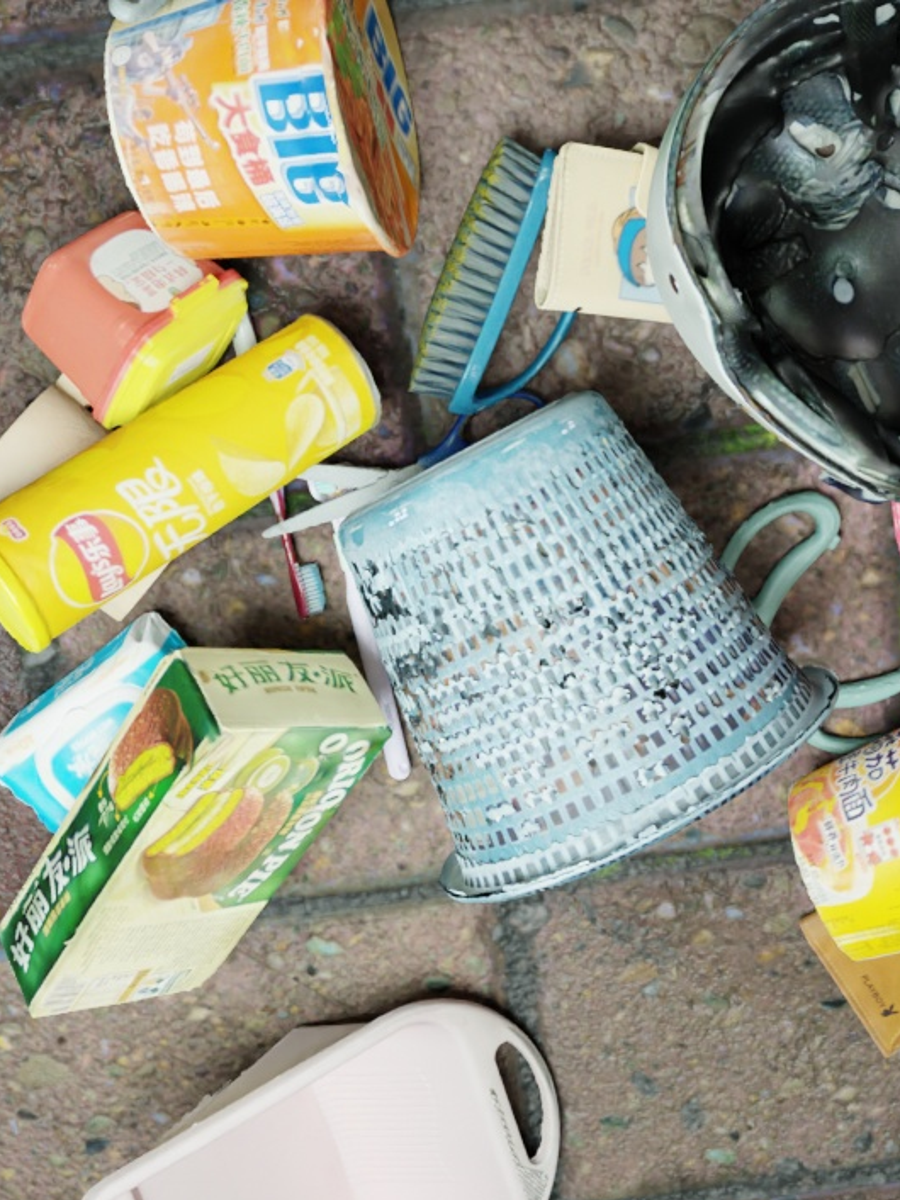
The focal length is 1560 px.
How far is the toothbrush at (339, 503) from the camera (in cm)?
88.6
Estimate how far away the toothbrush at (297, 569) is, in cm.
85.7
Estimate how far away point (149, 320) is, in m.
0.751
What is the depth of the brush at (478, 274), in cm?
80.9
